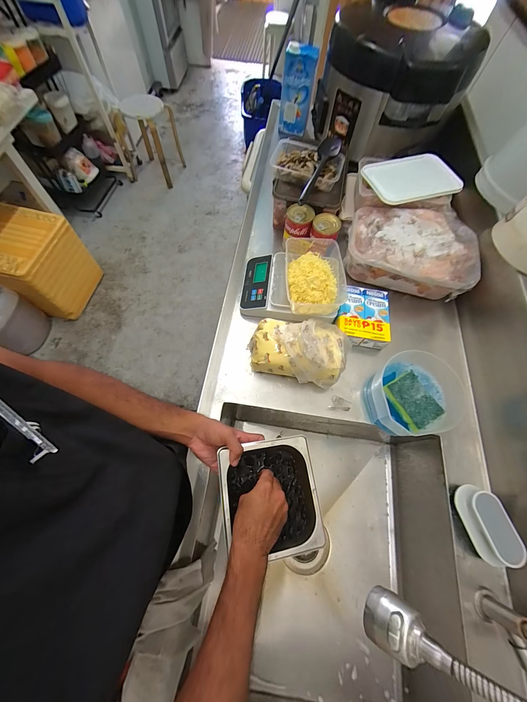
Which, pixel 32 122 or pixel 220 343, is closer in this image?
pixel 220 343

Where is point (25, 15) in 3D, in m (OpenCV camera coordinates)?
(-0.950, -1.342, 1.043)

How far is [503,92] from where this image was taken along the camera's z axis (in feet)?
2.463

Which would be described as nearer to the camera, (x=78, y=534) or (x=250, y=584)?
(x=78, y=534)

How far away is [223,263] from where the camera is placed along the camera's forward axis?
1650mm

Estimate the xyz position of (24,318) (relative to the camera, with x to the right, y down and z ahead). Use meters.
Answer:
(-1.158, -0.159, 1.266)

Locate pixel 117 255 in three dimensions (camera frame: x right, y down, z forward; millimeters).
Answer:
(-902, -591, 1615)

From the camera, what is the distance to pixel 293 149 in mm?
648

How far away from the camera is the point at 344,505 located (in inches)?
25.03

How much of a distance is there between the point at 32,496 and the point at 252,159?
1078 millimetres

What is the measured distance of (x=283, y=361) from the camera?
0.494 meters

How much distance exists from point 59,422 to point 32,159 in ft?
5.841

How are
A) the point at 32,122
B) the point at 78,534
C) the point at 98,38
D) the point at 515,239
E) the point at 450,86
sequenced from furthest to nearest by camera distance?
1. the point at 98,38
2. the point at 32,122
3. the point at 450,86
4. the point at 515,239
5. the point at 78,534

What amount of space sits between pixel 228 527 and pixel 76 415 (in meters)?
0.277

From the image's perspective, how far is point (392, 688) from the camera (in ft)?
1.663

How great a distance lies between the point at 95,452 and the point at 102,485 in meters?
0.043

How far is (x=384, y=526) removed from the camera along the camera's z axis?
2.020ft

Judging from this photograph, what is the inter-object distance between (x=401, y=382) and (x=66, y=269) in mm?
1568

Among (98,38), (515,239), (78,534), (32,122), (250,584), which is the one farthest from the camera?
(98,38)

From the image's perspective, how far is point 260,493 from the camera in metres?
0.394

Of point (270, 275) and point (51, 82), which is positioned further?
point (51, 82)

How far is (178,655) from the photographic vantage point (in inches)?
14.76

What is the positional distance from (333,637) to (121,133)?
2357 millimetres
